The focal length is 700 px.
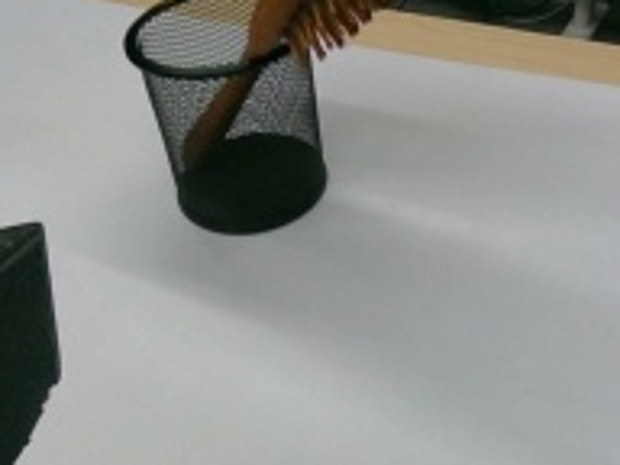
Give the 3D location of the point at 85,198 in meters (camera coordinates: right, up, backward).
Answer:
(-0.126, 0.019, -0.398)

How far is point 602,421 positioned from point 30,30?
515 mm

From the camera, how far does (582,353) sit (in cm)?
28.6

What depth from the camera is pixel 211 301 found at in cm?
33.0

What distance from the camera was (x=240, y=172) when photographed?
0.337 m

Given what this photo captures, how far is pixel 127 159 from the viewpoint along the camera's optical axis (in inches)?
16.62

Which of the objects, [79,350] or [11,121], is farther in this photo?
[11,121]

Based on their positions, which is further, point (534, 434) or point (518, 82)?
point (518, 82)

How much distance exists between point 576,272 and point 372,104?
174mm

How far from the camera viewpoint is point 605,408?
0.873 feet

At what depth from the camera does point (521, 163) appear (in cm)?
37.6

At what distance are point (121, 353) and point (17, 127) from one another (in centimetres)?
22.0

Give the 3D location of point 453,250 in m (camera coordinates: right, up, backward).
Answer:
(0.069, -0.008, -0.336)

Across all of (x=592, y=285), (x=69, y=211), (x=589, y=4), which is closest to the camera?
(x=592, y=285)

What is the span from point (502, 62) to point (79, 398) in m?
0.359

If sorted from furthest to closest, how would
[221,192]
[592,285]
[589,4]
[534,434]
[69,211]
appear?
[589,4]
[69,211]
[221,192]
[592,285]
[534,434]

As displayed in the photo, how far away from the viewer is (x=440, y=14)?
183.2 cm

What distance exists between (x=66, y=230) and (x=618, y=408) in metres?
0.281

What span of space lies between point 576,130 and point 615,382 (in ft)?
0.556

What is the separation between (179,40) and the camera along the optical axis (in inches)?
13.94

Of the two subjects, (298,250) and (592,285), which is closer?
(592,285)

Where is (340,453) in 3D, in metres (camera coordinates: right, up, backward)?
(0.012, -0.083, -0.266)

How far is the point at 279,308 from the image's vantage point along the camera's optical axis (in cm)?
32.2
